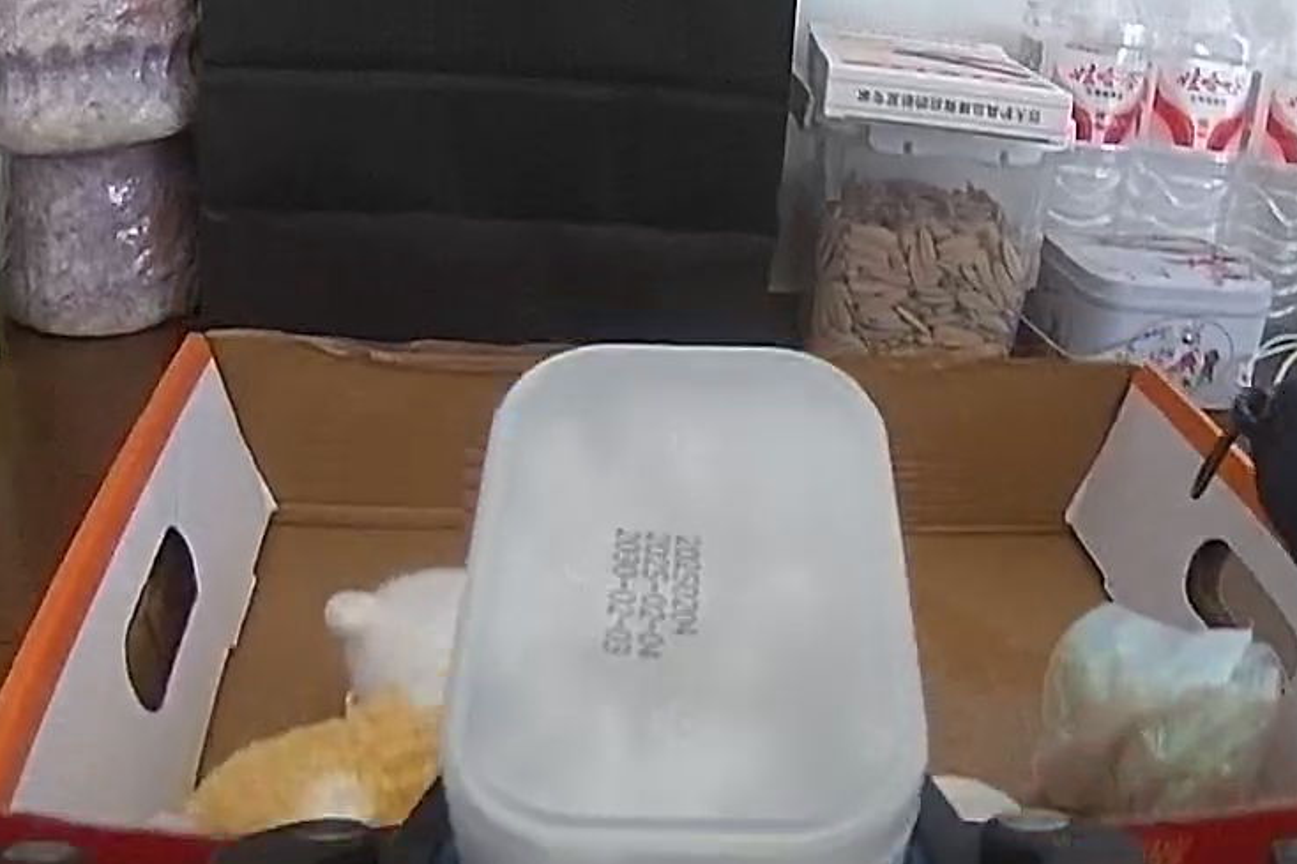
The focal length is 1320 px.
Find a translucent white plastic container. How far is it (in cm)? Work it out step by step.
Location: (686, 702)
Edges: (444, 736), (925, 736)
Apparent size = 925 - 444 = 481 px
Physical size ≈ 3.9 cm
Depth = focal length × physical size / apparent size = 1320 × 3.9 / 481 = 10.7 cm
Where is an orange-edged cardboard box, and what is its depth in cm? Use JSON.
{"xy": [273, 479], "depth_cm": 43.5}
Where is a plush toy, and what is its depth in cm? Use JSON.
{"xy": [361, 765], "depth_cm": 26.1}
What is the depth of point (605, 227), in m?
0.565
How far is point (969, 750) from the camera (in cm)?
36.5
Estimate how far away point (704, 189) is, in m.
0.560
